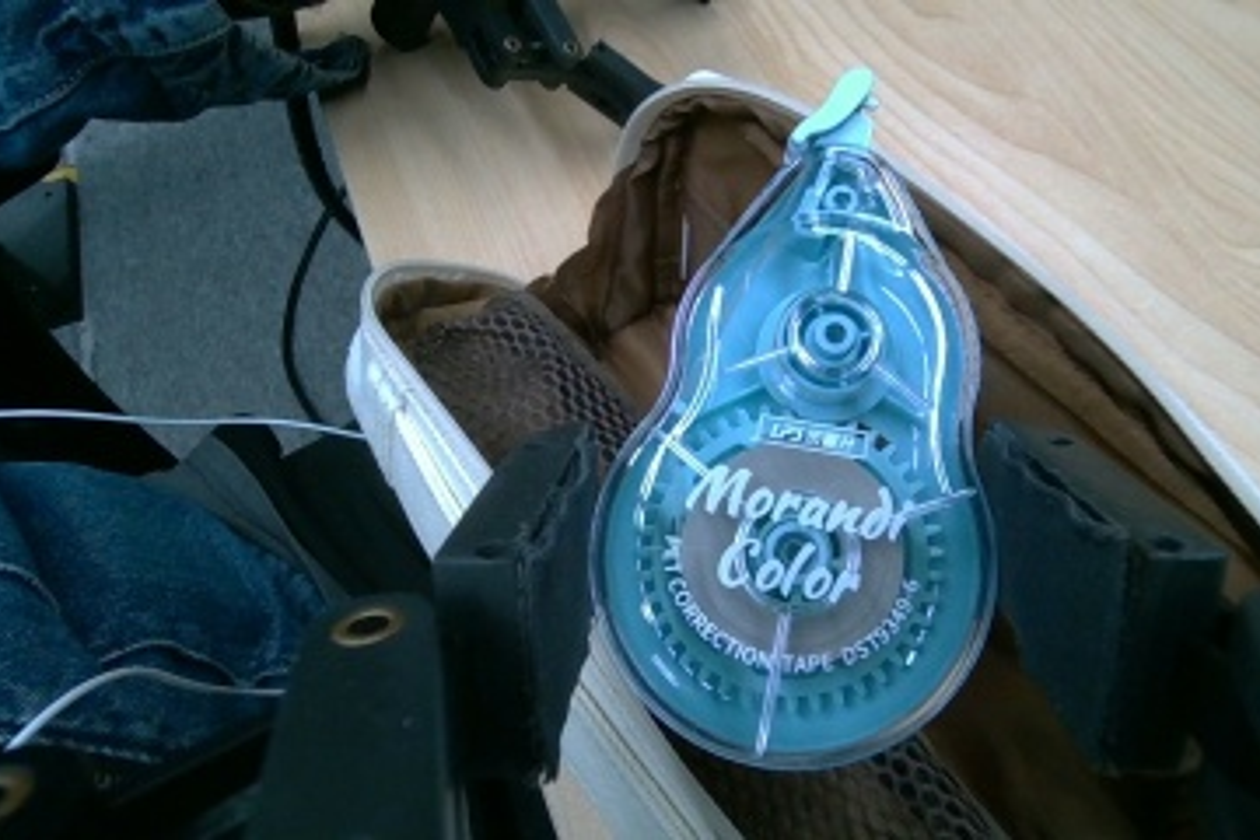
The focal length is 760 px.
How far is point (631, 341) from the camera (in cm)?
25.5
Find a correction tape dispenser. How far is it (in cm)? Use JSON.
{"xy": [796, 439], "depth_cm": 8.4}
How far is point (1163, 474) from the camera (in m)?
0.129
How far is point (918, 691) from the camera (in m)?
0.082
